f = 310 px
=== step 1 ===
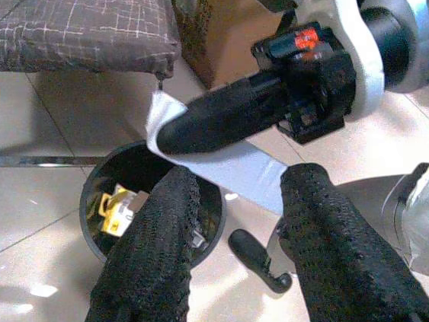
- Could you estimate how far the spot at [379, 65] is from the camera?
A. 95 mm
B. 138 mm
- B.
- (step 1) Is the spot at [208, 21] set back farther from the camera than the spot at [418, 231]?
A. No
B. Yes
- B.
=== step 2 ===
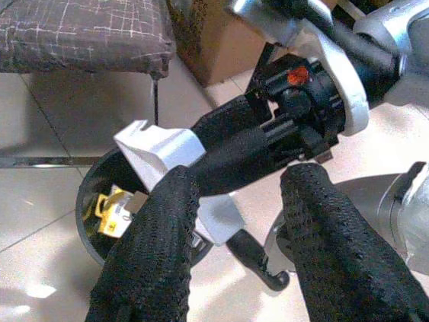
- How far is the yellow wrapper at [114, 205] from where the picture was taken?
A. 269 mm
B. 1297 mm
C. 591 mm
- C.
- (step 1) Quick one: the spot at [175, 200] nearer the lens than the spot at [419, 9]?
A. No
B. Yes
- B.
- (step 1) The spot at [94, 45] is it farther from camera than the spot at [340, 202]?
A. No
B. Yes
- B.
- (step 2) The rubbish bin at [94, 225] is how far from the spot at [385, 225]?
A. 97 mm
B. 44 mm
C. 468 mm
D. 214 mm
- C.
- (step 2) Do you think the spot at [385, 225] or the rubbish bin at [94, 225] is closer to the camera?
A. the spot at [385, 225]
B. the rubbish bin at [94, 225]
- A.
